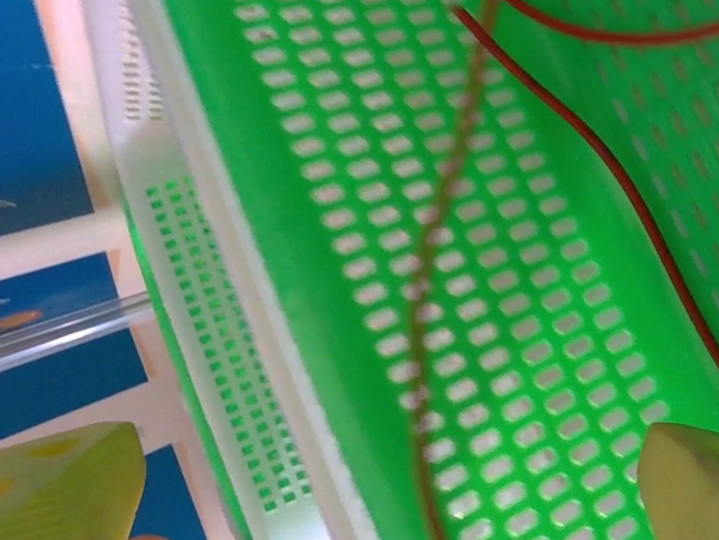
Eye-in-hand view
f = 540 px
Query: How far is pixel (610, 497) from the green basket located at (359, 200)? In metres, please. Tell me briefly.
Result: approx 0.104 m
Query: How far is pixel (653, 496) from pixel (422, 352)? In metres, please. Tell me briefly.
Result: approx 0.065 m
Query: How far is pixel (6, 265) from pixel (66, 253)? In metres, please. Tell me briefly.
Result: approx 0.060 m
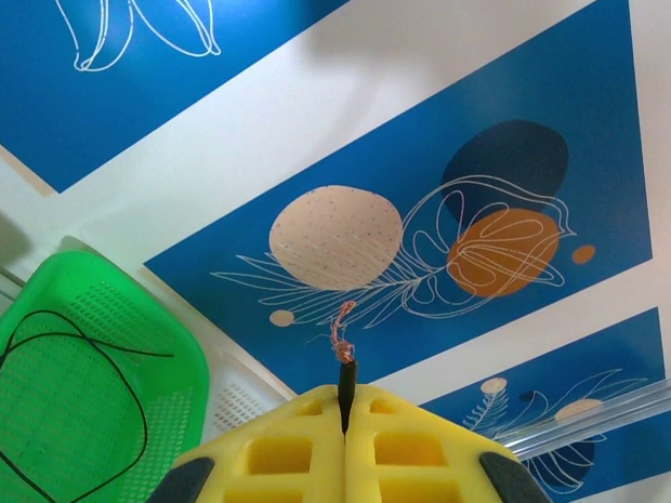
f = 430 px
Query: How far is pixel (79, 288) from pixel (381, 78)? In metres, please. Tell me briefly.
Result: approx 0.436 m
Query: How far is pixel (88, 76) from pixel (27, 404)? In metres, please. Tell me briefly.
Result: approx 0.351 m
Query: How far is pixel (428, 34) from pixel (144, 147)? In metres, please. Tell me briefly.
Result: approx 0.315 m
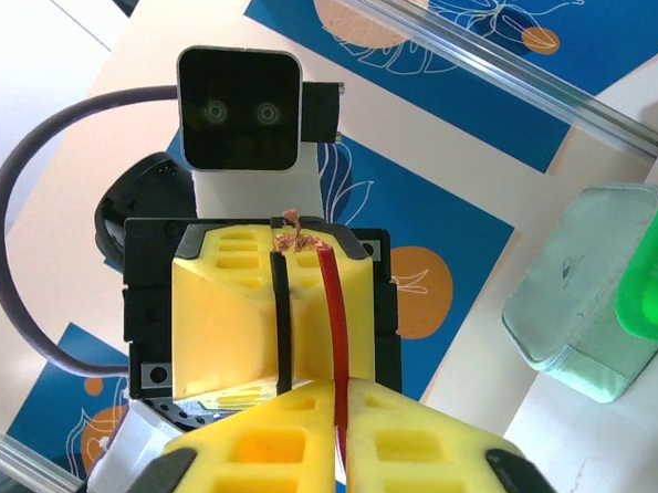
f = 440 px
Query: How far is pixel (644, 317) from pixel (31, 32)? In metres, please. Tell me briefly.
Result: approx 2.376 m
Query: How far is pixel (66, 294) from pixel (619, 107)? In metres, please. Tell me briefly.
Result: approx 1.015 m
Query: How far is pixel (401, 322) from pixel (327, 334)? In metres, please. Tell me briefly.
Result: approx 0.690 m
